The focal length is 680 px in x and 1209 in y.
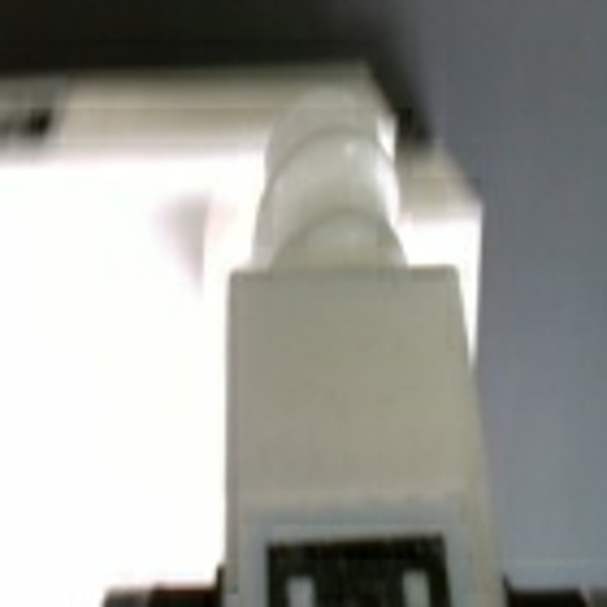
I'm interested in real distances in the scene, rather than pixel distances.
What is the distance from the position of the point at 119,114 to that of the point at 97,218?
0.018m

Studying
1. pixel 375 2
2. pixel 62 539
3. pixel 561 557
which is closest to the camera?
pixel 375 2

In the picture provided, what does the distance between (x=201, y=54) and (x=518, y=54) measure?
8.0 centimetres

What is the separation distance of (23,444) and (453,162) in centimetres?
11.8

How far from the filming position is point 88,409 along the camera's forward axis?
0.179 m

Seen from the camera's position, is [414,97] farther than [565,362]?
No

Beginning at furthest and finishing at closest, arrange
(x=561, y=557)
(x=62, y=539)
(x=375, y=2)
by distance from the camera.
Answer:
(x=561, y=557)
(x=62, y=539)
(x=375, y=2)

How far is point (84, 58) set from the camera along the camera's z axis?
15.8 cm

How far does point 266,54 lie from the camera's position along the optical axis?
16.4cm

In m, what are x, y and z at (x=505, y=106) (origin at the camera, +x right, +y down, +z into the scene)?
(0.052, -0.029, 0.176)

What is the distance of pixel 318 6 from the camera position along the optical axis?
0.163 m

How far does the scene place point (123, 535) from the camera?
0.619ft

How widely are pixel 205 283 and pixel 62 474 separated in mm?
48

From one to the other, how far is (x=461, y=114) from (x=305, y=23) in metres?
0.043

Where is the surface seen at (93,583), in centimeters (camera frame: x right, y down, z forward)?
(-5.8, 4.3, 19.1)

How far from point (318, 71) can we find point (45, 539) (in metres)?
0.101

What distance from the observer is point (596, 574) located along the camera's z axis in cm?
21.7

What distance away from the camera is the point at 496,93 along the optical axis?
0.573 feet

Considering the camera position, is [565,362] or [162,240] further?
[565,362]

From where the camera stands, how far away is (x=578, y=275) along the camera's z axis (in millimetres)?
191

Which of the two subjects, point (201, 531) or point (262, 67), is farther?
point (201, 531)

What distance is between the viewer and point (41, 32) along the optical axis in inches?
6.14

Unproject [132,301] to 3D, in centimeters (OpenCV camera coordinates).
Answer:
(-4.3, 0.0, 17.3)
